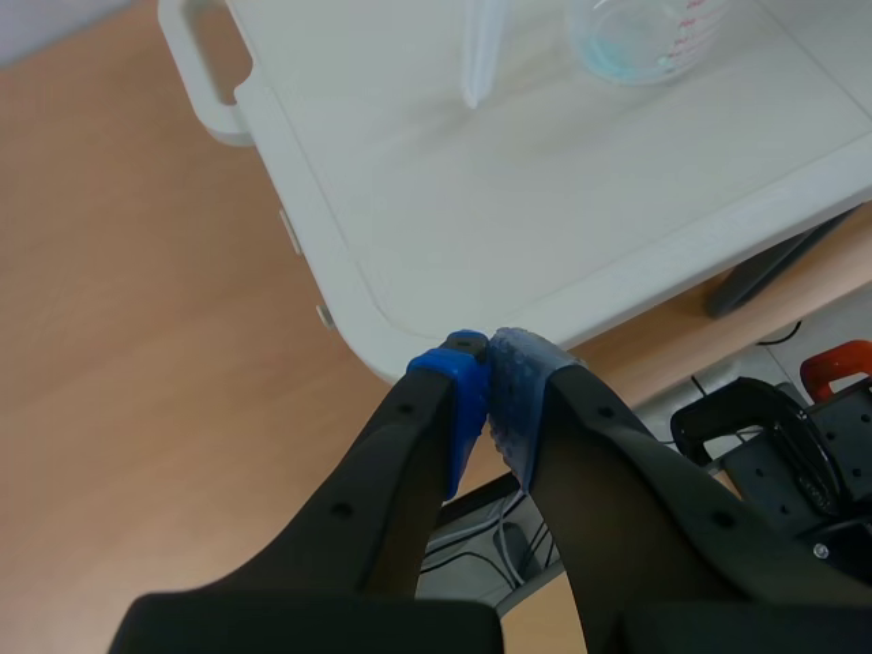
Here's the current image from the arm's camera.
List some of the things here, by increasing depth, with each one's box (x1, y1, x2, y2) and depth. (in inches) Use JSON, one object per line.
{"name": "clear plastic tube", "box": [462, 0, 508, 109], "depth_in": 9.2}
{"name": "white plastic tray", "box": [159, 0, 872, 379], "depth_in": 10.3}
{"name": "clear plastic beaker", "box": [568, 0, 732, 84], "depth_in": 10.6}

